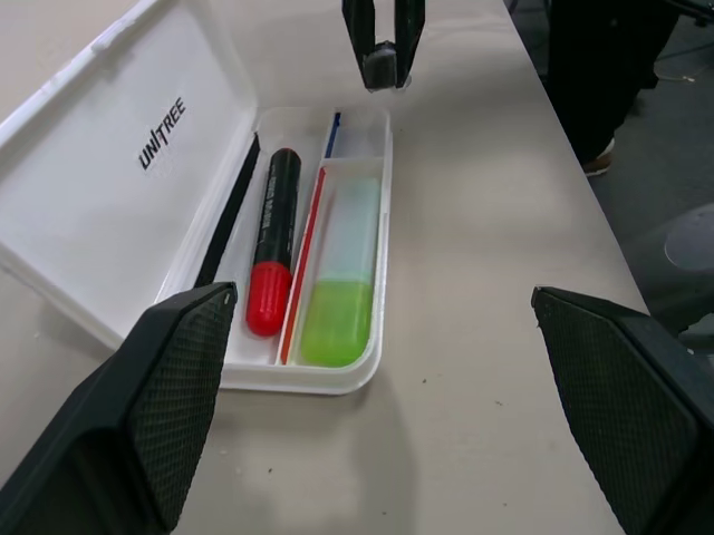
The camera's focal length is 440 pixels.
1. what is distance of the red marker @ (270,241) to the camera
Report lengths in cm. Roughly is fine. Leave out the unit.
21
